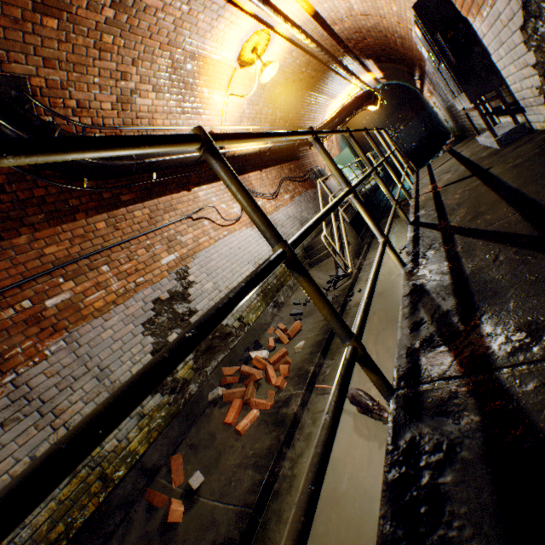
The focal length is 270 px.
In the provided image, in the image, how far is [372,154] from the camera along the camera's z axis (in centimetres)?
1922

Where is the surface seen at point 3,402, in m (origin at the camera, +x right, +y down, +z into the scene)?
(-2.50, 1.21, 2.53)

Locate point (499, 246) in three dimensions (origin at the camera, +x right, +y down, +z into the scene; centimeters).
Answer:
(125, -14, 150)

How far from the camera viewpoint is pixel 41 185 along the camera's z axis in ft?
10.5

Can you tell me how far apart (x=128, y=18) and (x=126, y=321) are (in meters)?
3.58

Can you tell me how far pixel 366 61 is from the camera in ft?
29.5

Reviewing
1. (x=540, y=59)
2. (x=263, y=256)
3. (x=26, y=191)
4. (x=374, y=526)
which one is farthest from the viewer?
(x=263, y=256)

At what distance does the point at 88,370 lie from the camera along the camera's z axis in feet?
10.1

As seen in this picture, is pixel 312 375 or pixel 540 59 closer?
pixel 540 59

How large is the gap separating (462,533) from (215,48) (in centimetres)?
580

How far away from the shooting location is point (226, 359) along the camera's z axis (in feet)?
14.0

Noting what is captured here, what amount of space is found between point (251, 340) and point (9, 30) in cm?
463

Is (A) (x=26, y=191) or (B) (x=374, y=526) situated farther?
(A) (x=26, y=191)

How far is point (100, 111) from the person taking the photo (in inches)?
142

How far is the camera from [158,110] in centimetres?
439

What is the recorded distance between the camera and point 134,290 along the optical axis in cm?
384

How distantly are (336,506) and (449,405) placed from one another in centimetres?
159

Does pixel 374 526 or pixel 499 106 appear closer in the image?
pixel 374 526

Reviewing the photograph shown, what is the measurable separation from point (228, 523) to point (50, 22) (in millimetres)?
4943

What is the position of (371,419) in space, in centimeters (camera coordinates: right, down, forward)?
(86, 128, 238)

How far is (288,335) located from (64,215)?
3.62 meters

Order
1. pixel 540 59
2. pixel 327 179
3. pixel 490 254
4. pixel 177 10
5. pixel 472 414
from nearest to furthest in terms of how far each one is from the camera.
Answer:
pixel 472 414, pixel 490 254, pixel 540 59, pixel 177 10, pixel 327 179

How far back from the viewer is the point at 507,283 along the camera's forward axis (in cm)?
121
